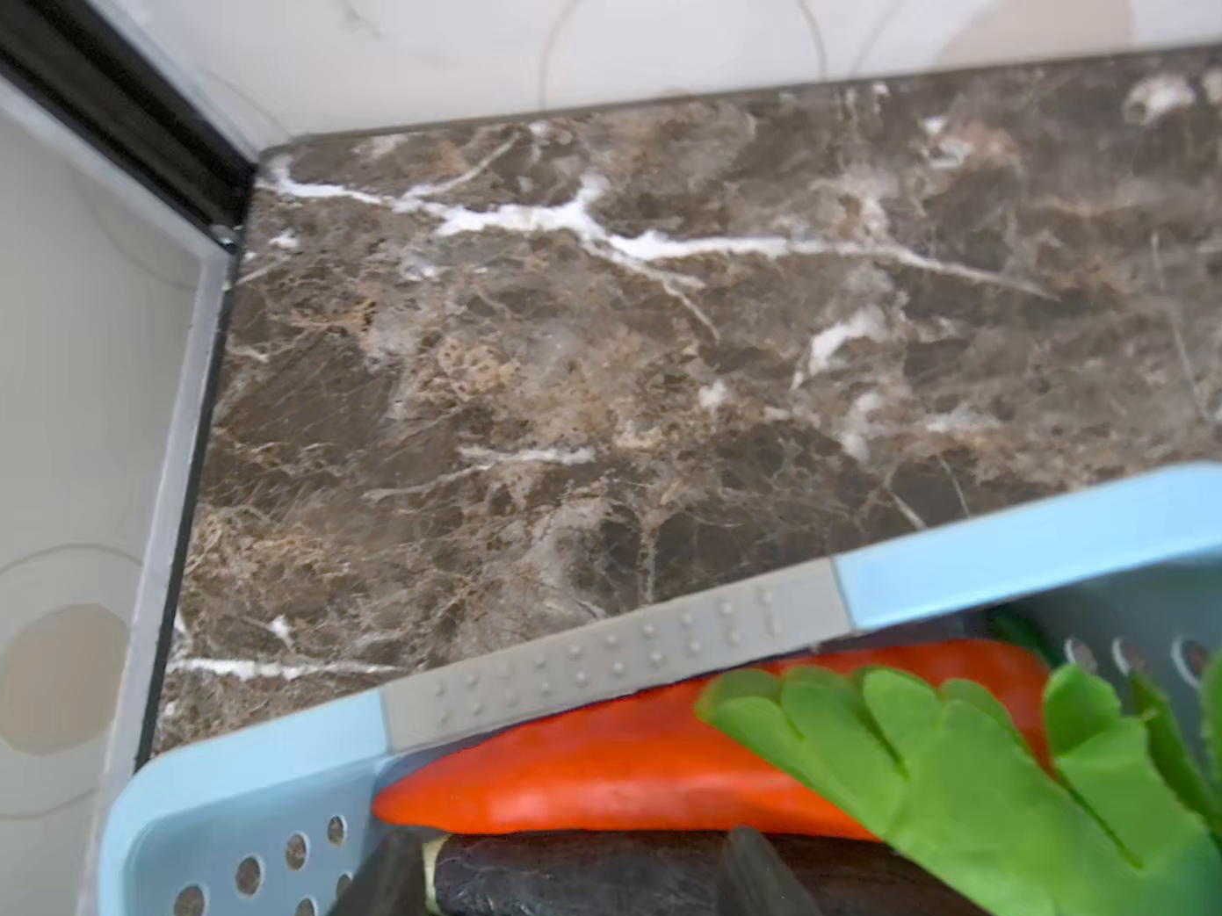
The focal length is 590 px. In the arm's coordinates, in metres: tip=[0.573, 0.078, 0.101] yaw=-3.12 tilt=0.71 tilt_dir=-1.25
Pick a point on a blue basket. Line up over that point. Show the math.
Blue basket: pixel (243, 784)
Where the gripper would land: (633, 774)
Offset right in the image ≈ -0.063 m
Offset up in the image ≈ 0.009 m
Image right, in the arm's axes = (cos(yaw), sin(yaw)) = (cos(-3.12), sin(-3.12)) = (-1.000, -0.022)
Image up, in the arm's axes = (-sin(yaw), cos(yaw)) = (0.022, -1.000)
Move = offset right × image right + offset up × image up = -0.063 × (-1.000, -0.022) + 0.009 × (0.022, -1.000) = (0.063, -0.008) m
Goal = tip + move = (0.573, 0.078) + (0.063, -0.008) = (0.636, 0.070) m
Length of the move = √(0.063² + (-0.008)²) = 0.064 m
Lined up before moving (within 0.02 m)? 0.064 ≥ 0.02, so no
